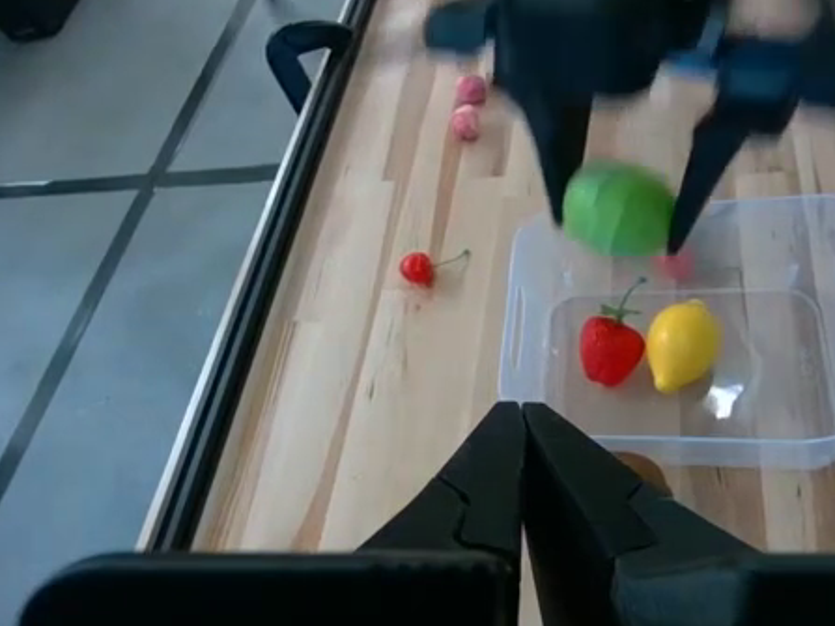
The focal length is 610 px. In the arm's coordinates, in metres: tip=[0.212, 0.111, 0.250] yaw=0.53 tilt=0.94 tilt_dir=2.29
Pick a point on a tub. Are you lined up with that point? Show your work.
Tub: at (770, 342)
Spot straight below the gripper: (622, 616)
Error right in the picture ≈ 0.111 m
Error up in the picture ≈ 0.152 m
Picture right, in the arm's axes = (cos(yaw), sin(yaw)) = (cos(0.53), sin(0.53)) = (0.863, 0.506)
Picture up, in the arm's axes = (-sin(yaw), cos(yaw)) = (-0.506, 0.863)
Move = error right × picture right + error up × picture up = 0.111 × (0.863, 0.506) + 0.152 × (-0.506, 0.863) = (0.019, 0.187) m
Target = tip + move = (0.212, 0.111) + (0.019, 0.187) = (0.231, 0.298) m
Length of the move = √(0.019² + 0.187²) = 0.188 m
Lined up (within 0.02 m)? 0.188 ≥ 0.02, so no
